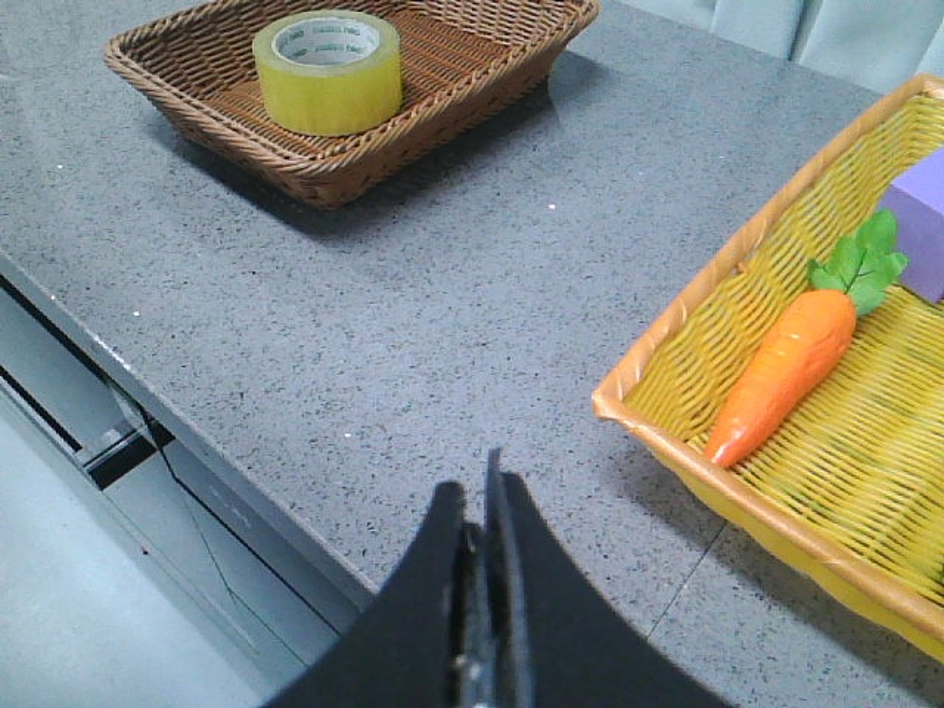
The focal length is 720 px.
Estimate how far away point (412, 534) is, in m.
0.350
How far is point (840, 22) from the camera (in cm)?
65.5
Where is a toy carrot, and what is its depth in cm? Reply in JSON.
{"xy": [807, 339], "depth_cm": 38.7}
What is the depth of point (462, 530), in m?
0.095
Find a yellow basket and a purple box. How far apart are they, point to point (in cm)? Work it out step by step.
Yellow basket: pixel (841, 494), depth ≈ 36.3 cm
Purple box: pixel (912, 198), depth ≈ 42.3 cm
Difference across the image ≈ 17.4 cm
Depth difference = 42.3 - 36.3 = 6.0 cm
Total distance = sqrt(difference across the image^2 + depth difference^2) = sqrt(17.4^2 + 6.0^2) = 18.4 cm
